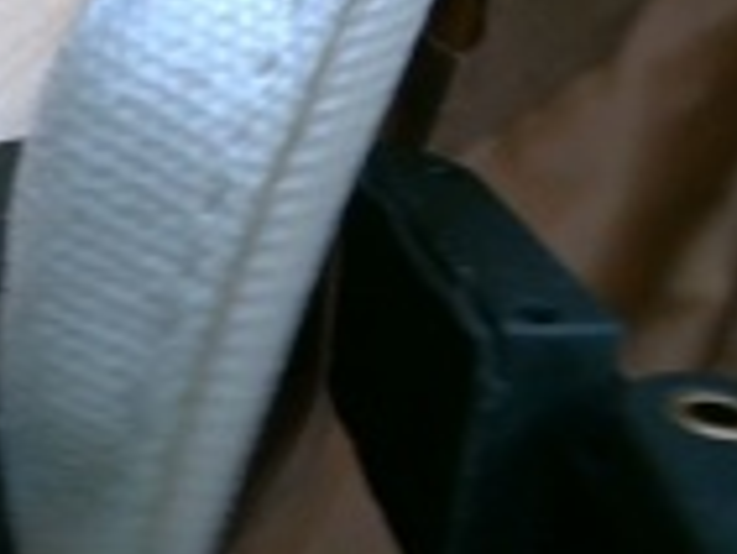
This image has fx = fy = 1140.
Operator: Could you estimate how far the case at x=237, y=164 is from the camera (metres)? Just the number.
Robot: 0.069
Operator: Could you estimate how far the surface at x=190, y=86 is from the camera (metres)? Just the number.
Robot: 0.068
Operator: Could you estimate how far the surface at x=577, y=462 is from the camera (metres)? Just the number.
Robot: 0.082
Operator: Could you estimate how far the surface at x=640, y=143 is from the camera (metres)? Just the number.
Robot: 0.202
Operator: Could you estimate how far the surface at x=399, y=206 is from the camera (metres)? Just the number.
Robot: 0.098
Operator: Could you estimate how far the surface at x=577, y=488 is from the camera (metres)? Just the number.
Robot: 0.081
